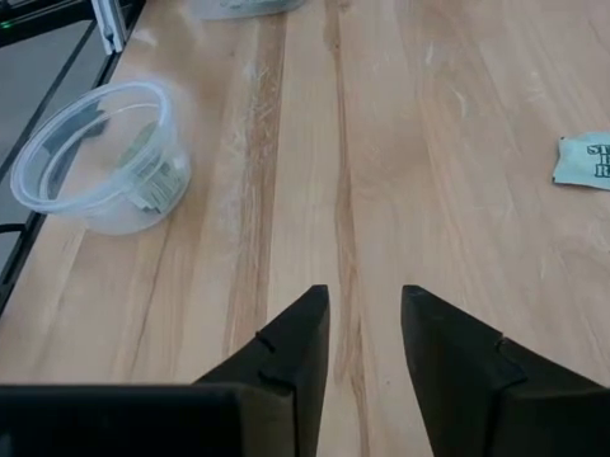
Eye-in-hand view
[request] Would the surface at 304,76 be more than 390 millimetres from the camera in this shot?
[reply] No.
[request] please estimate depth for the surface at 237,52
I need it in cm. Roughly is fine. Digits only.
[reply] 36
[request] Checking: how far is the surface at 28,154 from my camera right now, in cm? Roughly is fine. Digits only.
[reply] 26
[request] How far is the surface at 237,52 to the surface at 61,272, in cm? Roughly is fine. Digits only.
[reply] 22
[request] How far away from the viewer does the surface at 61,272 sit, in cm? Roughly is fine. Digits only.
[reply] 27
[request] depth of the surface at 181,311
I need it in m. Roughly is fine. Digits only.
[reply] 0.22
